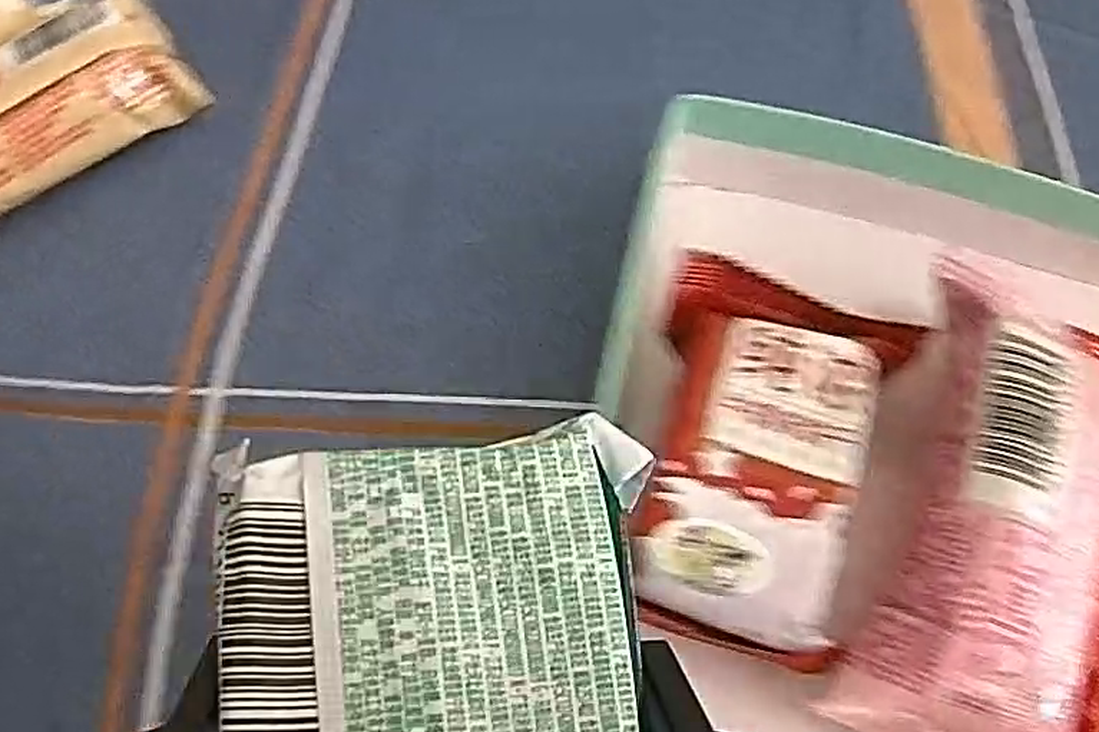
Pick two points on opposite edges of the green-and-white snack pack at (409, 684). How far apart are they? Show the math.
Physical span: about 4.9 cm
Endpoints: (219, 682), (635, 687)
Span in the image = sqrt((635 - 219)^2 + (687 - 682)^2) = 416 px
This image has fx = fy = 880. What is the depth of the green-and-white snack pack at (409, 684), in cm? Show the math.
Depth = focal length * physical span / span in the image = 880 * 4.9 / 416 = 10.4 cm
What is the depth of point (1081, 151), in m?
0.21
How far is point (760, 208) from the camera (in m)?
0.21
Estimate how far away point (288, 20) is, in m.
0.27
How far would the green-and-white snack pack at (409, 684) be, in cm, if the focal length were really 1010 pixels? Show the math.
Depth = focal length * physical span / span in the image = 1010 * 4.9 / 416 = 11.9 cm
